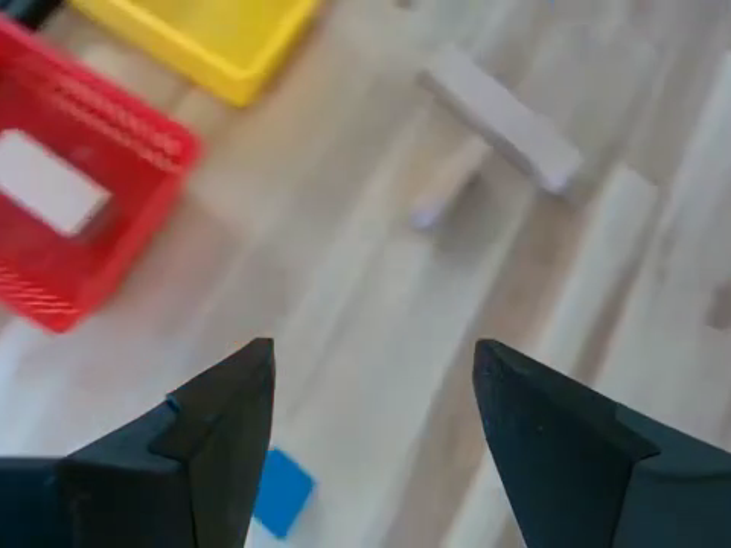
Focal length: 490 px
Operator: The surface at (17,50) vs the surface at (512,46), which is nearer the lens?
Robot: surface at (17,50)
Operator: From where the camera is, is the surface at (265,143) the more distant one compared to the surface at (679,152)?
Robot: No.
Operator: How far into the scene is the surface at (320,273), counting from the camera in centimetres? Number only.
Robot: 29.4
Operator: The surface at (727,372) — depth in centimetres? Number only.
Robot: 33.8
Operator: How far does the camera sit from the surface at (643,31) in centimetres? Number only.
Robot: 38.8
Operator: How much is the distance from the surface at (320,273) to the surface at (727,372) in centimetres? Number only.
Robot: 27.9
